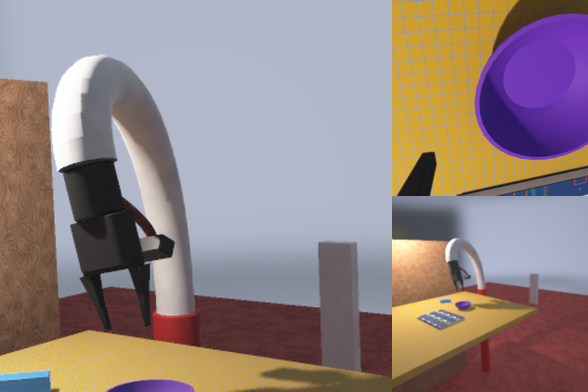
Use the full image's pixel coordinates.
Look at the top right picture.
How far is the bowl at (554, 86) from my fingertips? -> ~11.9 cm
